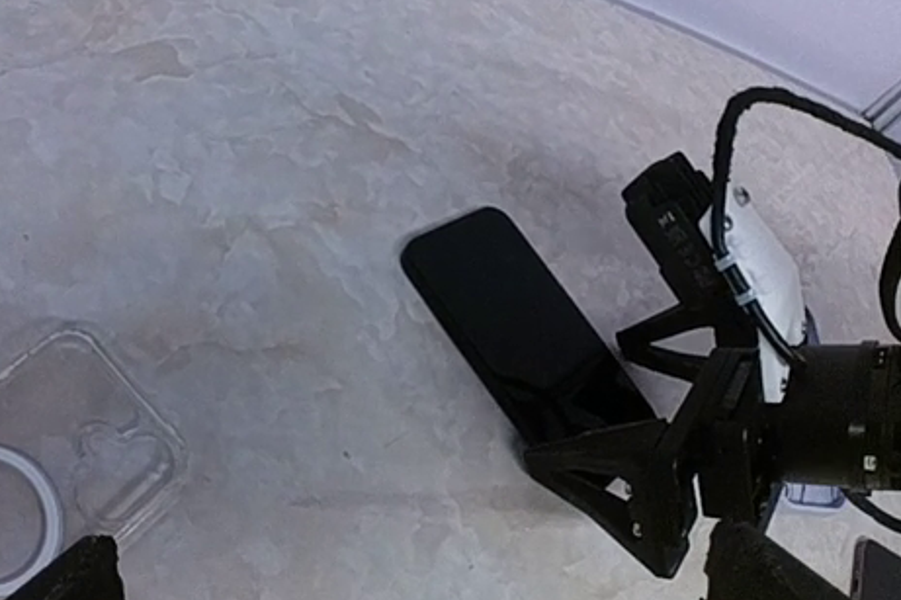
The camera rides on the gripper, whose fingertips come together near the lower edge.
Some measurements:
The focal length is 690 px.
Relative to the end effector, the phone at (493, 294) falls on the right.
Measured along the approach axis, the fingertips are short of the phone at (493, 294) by 22.3 cm.
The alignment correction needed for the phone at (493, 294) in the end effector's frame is 4.2 cm right and 8.4 cm down.
